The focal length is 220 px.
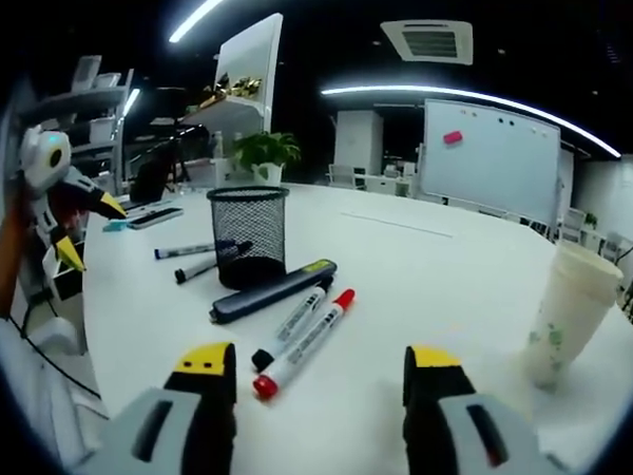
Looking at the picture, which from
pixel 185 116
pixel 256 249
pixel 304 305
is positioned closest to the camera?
pixel 304 305

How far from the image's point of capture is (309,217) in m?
0.536

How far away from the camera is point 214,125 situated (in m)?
1.460

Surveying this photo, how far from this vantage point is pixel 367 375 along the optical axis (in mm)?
123

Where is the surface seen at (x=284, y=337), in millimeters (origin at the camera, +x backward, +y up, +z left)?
(-143, -69, 23)

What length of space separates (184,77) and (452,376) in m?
4.596

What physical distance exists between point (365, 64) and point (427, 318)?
386.0 cm

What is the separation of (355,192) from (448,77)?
327.7cm

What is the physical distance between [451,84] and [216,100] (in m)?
3.718

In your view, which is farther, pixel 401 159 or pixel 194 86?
pixel 401 159

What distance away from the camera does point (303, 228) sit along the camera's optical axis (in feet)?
1.467

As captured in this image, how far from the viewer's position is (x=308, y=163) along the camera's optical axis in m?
5.166

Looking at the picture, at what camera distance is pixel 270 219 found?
0.677 ft

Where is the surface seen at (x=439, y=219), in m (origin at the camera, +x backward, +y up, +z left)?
(-0.619, 0.059, -0.383)

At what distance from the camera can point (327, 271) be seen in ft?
0.803

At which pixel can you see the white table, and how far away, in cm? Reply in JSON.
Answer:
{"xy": [428, 272], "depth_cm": 27.0}

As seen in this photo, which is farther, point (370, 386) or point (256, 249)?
point (256, 249)

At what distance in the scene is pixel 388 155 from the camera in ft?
18.240
